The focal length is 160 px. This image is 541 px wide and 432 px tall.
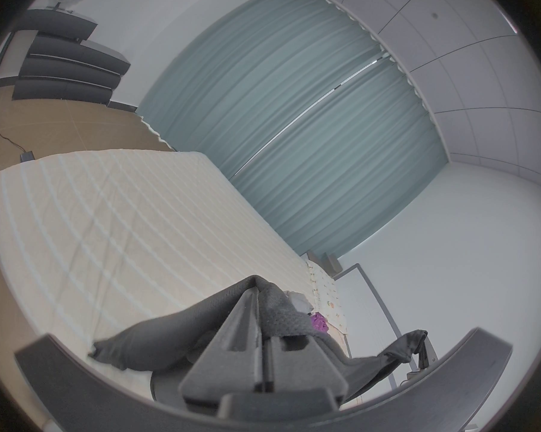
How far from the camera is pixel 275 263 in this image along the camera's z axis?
106.1 cm

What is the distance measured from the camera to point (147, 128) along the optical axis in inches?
56.92

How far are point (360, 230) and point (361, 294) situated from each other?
2.748 feet

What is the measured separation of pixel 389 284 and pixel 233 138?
214.6 cm

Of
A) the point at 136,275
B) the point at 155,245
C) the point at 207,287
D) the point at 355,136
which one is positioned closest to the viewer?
the point at 136,275

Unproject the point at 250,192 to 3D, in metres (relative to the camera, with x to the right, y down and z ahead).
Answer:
(-0.228, -0.269, 1.717)

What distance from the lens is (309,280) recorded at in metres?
1.363

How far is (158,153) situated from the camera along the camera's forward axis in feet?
2.355

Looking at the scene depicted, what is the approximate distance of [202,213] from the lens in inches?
29.60

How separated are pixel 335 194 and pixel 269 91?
4.352 ft

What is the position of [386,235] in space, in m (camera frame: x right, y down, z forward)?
(1.420, 0.242, 1.635)

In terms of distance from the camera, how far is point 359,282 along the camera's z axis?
4.683 ft

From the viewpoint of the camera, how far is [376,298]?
3.841 feet

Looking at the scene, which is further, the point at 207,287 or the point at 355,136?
the point at 355,136

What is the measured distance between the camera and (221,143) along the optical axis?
1.538 m

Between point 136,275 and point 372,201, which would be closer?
point 136,275

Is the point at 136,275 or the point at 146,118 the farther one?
the point at 146,118

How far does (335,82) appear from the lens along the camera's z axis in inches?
48.84

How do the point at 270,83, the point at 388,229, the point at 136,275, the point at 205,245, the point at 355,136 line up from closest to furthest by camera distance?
the point at 136,275 → the point at 205,245 → the point at 270,83 → the point at 355,136 → the point at 388,229

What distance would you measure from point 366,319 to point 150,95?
11.231ft

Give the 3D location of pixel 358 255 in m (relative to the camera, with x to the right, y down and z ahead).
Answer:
(1.095, 0.496, 1.757)

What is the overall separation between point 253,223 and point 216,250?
56.0 centimetres

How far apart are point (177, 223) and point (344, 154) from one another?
1.661 metres
